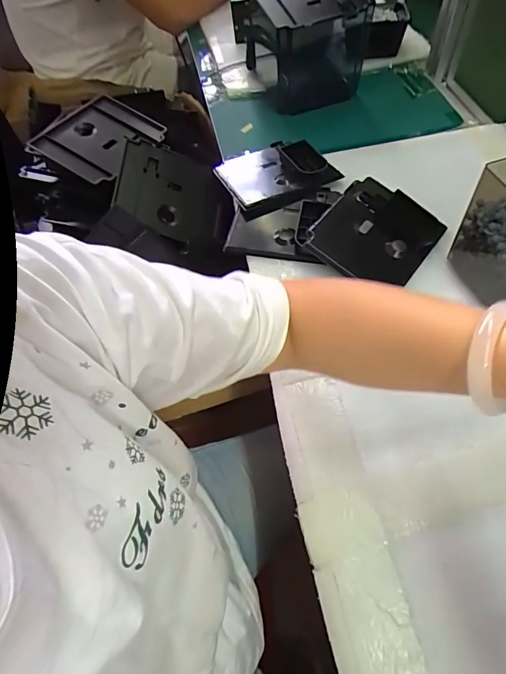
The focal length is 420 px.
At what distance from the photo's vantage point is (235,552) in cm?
52.4

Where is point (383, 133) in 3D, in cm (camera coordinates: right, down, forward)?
(23.1, -36.1, 74.2)

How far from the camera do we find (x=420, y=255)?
20.81 inches

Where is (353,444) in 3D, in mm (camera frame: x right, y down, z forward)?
(99, 105, 411)

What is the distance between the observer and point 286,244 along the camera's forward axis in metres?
0.554

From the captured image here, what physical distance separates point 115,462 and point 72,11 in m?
1.227

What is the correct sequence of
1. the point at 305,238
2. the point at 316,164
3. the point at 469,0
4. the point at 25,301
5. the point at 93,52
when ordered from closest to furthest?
the point at 25,301, the point at 305,238, the point at 316,164, the point at 469,0, the point at 93,52

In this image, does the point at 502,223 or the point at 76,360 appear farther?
the point at 502,223

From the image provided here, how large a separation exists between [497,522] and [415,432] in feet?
0.327

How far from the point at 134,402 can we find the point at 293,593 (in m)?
0.644

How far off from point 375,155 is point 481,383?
1.670 ft

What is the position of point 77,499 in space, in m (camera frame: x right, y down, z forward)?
(-0.088, 0.082, 0.211)

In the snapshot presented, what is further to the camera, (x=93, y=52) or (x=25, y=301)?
(x=93, y=52)

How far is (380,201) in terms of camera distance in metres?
0.546

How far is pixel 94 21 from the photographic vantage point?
105.5cm

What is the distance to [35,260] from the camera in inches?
8.70

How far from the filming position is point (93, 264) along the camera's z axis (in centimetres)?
24.2

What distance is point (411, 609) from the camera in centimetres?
34.1

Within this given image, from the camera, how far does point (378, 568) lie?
356mm

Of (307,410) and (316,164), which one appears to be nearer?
(307,410)

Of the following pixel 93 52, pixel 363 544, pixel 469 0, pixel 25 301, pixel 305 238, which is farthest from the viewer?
pixel 93 52

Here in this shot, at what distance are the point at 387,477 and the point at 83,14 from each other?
1245mm

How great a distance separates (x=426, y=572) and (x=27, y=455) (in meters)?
0.331
